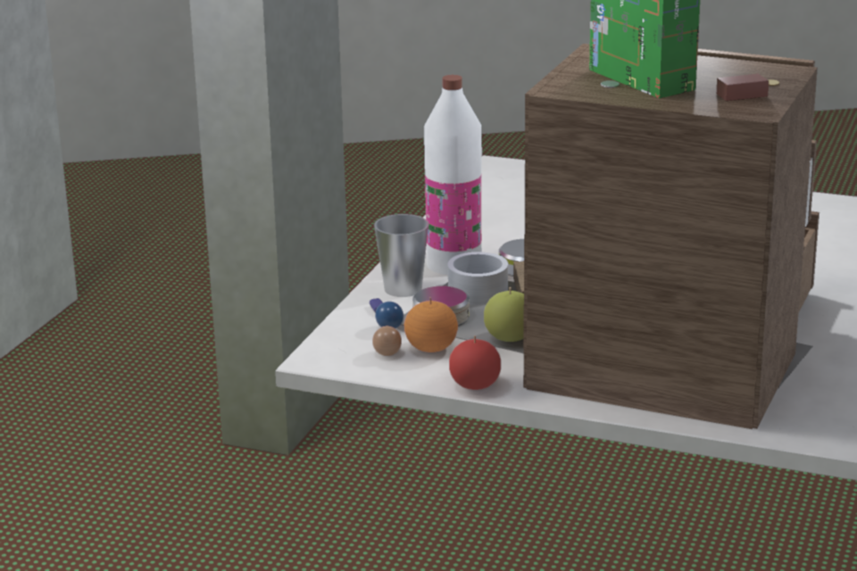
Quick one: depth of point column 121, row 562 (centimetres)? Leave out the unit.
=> 360
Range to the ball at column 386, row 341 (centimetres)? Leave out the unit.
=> 251
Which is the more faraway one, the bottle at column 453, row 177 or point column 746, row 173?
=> bottle at column 453, row 177
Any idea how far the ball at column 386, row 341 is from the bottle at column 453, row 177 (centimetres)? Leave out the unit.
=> 34
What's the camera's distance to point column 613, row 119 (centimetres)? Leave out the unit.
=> 223
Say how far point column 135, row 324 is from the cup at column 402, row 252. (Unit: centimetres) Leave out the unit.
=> 208
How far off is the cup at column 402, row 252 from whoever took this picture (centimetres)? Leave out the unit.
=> 268
